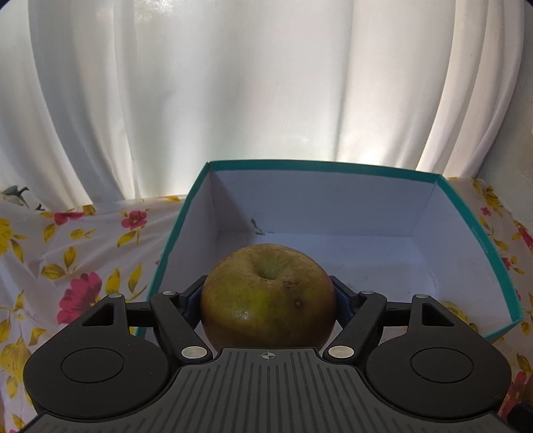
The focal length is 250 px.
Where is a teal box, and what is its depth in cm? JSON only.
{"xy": [473, 233], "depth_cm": 18.9}
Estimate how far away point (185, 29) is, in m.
0.215
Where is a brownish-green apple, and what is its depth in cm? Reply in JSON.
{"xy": [266, 296], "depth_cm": 9.6}
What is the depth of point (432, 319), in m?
0.076
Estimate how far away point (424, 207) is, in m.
0.279
